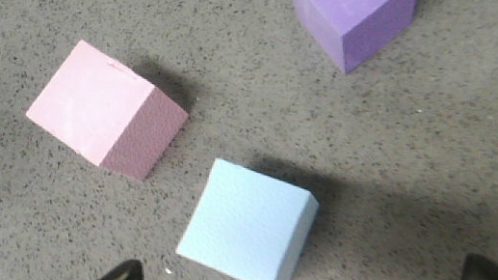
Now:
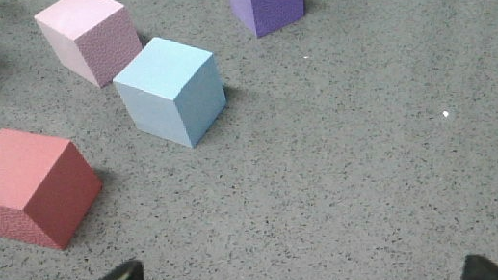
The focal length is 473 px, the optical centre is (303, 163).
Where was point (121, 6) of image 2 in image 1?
[151, 87]
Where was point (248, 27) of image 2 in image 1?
[329, 55]
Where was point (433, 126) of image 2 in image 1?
out of view
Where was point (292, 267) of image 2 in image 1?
out of view
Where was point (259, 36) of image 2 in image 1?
[348, 71]
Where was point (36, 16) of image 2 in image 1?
[29, 115]
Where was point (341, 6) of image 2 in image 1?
out of view
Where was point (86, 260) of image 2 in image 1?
out of view
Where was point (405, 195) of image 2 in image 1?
out of view
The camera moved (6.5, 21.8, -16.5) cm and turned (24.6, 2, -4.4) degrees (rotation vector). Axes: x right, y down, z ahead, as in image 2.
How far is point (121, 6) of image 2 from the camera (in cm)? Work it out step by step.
Same point in image 1: (151, 87)
Lens distortion: small
Corrected for the turn = (151, 87) rotated by (-24.6, -2, 4.4) degrees = (128, 281)
Shift in y = 281 - 6 = 275 px
Pixels from centre = 281 - 163 = 118 px
Depth = (focal length * move down - pixels from centre * move ahead) / shift = (473 * 21.8 - 118 * (-16.5)) / 275 = (10311.4 - (-1947)) / 275 = 12258.4 / 275 = 44.6 cm
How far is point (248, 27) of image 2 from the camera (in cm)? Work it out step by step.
Same point in image 1: (329, 55)
Lens distortion: small
Corrected for the turn = (329, 55) rotated by (-24.6, -2, 4.4) degrees = (312, 263)
Shift in y = 263 - 27 = 236 px
Pixels from centre = 263 - 163 = 100 px
Depth = (focal length * move down - pixels from centre * move ahead) / shift = (473 * 21.8 - 100 * (-16.5)) / 236 = (10311.4 - (-1650)) / 236 = 11961.4 / 236 = 50.7 cm
